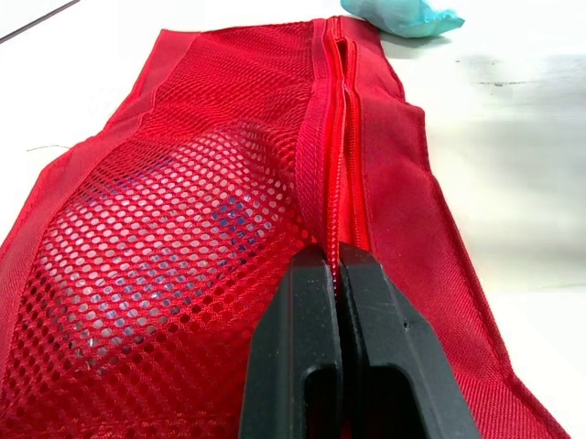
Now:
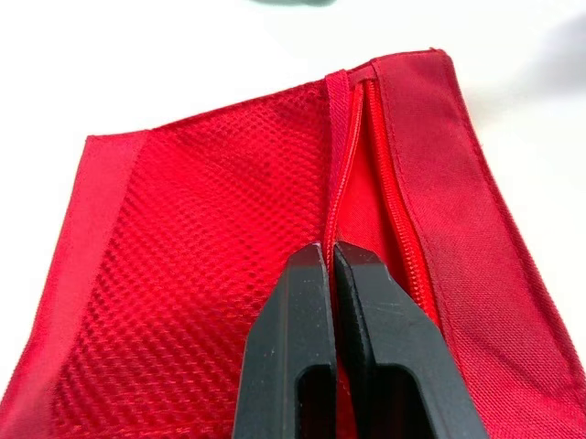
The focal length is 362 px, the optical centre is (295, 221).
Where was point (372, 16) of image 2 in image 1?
[475, 66]
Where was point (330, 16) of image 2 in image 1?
[436, 59]
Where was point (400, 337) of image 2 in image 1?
on the gripper
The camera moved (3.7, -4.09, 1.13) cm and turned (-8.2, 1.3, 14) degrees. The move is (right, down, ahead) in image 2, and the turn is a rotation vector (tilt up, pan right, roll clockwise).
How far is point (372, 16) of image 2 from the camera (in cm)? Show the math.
Match in image 1: (475, 66)
Lens distortion: small
With the camera's turn undone = (475, 66) rotated by (8.2, -1.3, -14) degrees = (427, -40)
Shift in y = -40 - 16 = -56 px
Pixels from centre = -40 - 221 = -261 px
Depth = (focal length · move down - pixels from centre · move ahead) / shift = (362 · (-4.09) - (-261) · 1.13) / (-56) = (-1480.58 - (-294.93)) / (-56) = -1185.65 / (-56) = 21.2 cm
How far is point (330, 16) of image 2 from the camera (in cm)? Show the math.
Match in image 1: (436, 59)
Lens distortion: small
With the camera's turn undone = (436, 59) rotated by (8.2, -1.3, -14) degrees = (385, -38)
Shift in x = 385 - 330 = 55 px
Pixels from centre = 385 - 295 = 90 px
Depth = (focal length · move right - pixels from centre · move ahead) / shift = (362 · 3.7 - 90 · 1.13) / 55 = (1339.4 - 101.7) / 55 = 1237.7 / 55 = 22.5 cm
